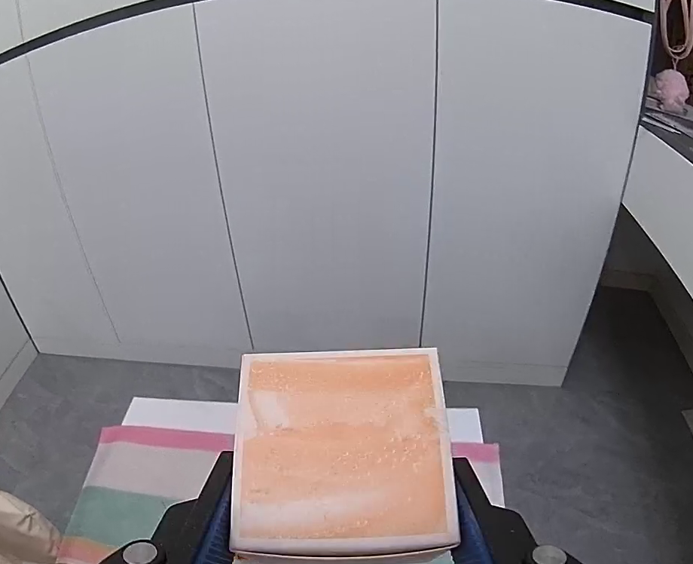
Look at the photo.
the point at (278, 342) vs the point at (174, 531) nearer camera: The point at (174, 531)
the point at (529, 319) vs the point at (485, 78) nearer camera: The point at (485, 78)
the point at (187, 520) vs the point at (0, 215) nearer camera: The point at (187, 520)
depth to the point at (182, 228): 109.3 cm
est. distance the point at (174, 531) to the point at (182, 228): 109.9 cm
